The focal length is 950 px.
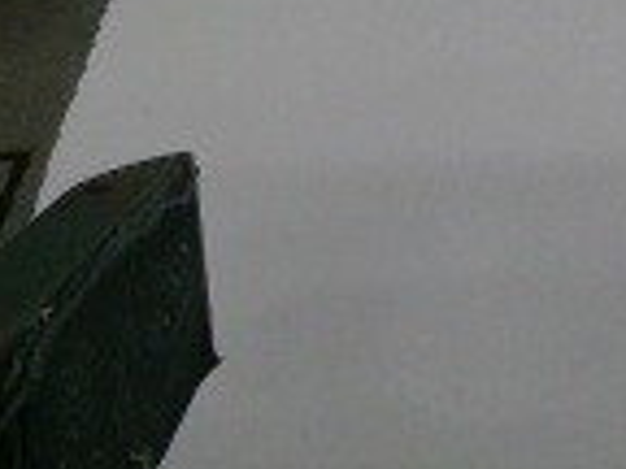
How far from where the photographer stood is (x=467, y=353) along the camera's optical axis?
0.15 m

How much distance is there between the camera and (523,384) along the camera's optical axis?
0.472ft

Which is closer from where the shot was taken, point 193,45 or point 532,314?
point 532,314

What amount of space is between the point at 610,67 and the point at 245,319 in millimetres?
84

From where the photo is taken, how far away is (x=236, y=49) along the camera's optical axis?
0.653ft

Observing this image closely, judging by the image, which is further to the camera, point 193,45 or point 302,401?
point 193,45

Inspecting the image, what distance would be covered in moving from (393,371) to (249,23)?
0.288 ft

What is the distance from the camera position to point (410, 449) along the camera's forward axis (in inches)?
5.61

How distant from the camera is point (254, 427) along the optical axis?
150mm

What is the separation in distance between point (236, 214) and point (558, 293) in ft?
0.20

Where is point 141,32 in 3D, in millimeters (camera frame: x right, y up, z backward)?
(-35, 43, -207)

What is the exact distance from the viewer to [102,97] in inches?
7.78

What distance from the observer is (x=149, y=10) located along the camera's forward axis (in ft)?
0.69

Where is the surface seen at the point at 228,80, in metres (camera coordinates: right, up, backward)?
(-0.016, 0.031, -0.194)

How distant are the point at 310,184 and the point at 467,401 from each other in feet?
0.17

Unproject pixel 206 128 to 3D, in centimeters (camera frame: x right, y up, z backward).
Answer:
(-2.0, 2.1, -18.8)

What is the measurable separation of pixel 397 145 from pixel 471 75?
22mm

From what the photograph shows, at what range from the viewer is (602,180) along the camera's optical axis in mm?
162

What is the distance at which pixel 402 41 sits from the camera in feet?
0.63

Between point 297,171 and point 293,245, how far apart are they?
0.054 ft
